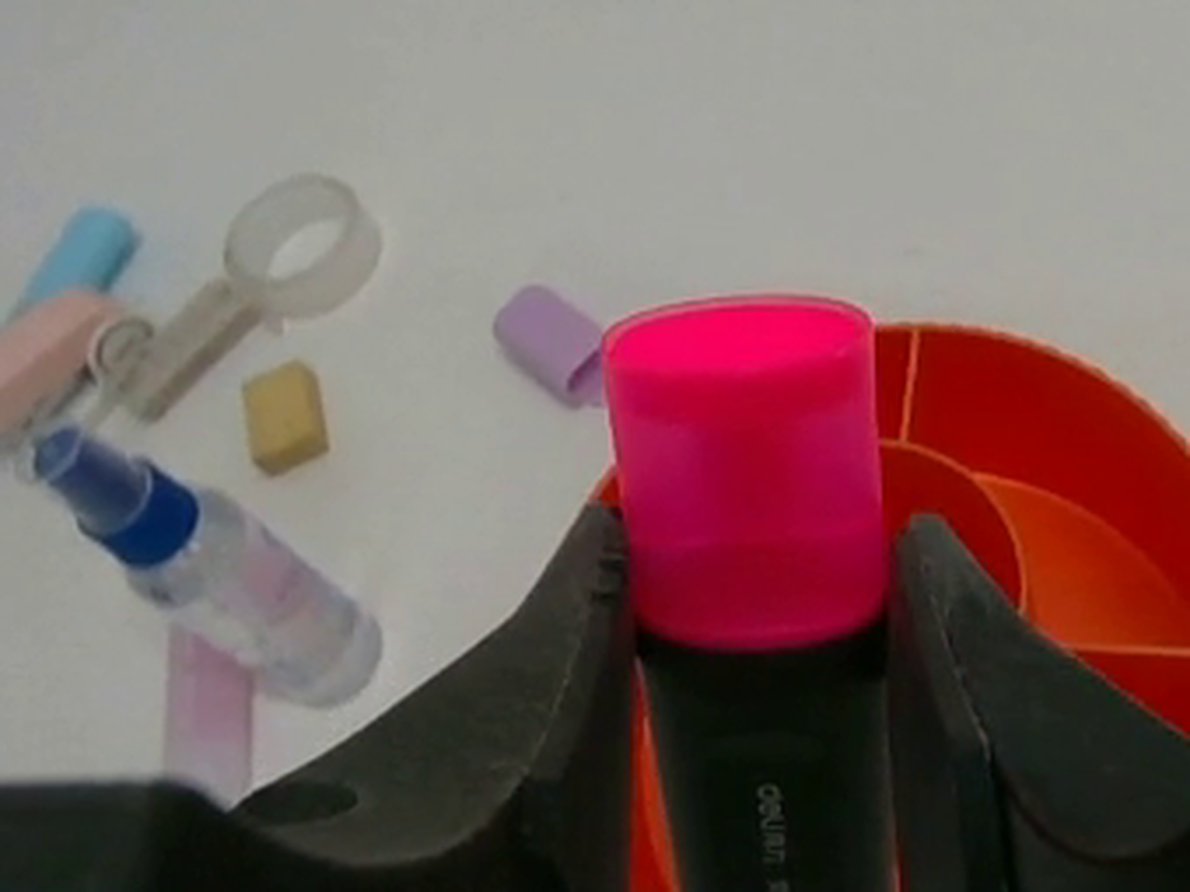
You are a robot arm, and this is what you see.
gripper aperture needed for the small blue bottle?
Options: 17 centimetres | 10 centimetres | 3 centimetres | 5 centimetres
3 centimetres

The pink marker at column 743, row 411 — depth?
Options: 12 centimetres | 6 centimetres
12 centimetres

